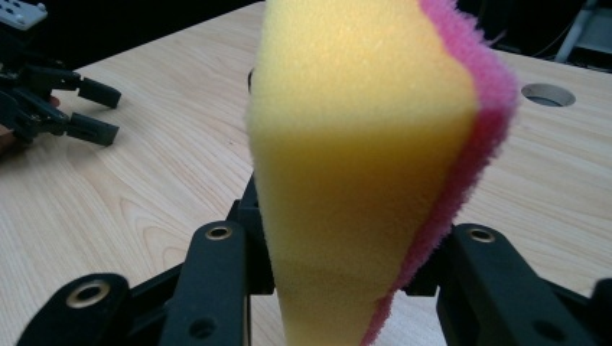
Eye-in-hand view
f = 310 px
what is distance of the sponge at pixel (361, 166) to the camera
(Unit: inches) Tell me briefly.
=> Looks like 1.6 inches.
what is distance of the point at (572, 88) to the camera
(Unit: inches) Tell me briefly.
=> Looks like 13.6 inches.
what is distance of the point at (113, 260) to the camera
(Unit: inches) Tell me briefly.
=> Looks like 8.8 inches.
